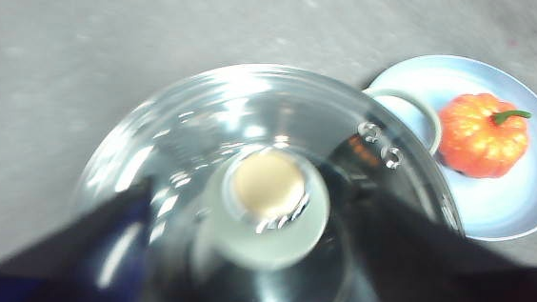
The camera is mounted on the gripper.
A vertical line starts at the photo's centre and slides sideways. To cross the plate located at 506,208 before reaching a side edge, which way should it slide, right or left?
Right.
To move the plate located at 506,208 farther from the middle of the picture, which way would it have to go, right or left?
Right.
